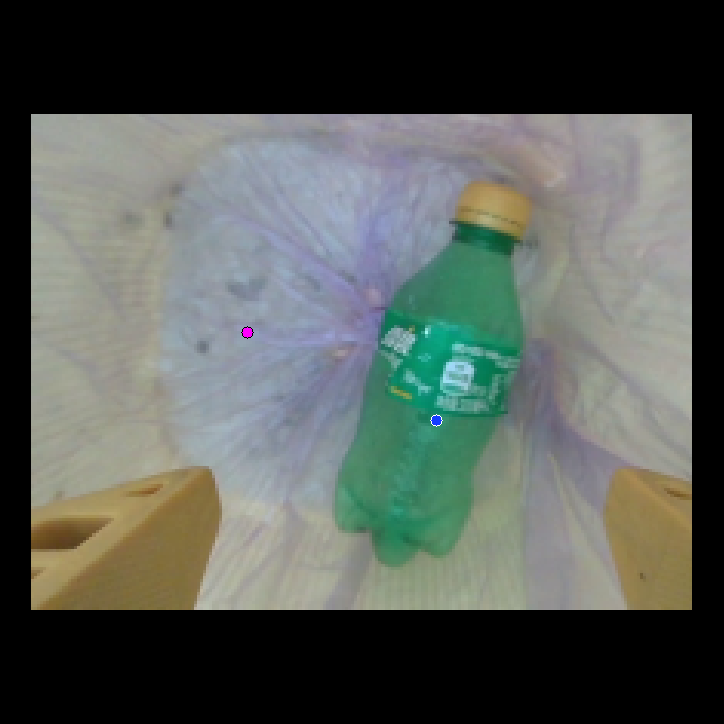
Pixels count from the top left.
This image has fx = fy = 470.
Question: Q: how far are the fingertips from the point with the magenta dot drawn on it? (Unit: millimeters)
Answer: 168 mm

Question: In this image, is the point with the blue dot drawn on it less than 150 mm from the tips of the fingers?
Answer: yes

